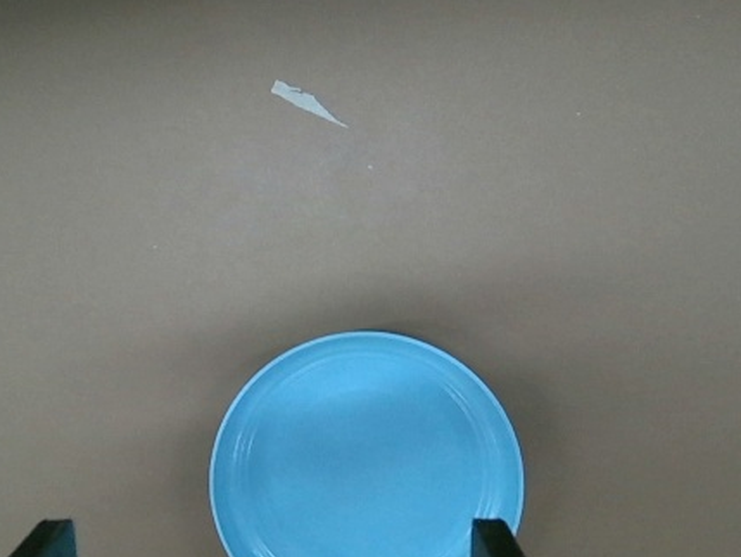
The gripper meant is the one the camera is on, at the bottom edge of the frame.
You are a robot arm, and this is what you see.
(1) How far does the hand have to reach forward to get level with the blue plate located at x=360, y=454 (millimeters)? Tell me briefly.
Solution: Something like 270 mm.
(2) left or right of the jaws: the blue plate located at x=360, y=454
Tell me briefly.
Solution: For the blue plate located at x=360, y=454, it's right.
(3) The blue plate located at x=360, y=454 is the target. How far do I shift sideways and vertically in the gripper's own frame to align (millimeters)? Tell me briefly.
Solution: Go 37 mm right and 75 mm down.
